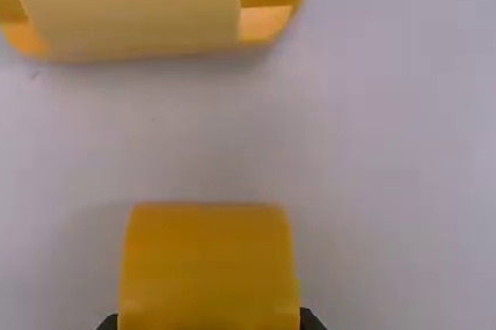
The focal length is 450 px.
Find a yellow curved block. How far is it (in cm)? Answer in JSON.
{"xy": [210, 307], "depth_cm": 7.7}
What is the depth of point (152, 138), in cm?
10.0
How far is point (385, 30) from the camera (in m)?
0.097
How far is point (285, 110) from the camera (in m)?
0.099
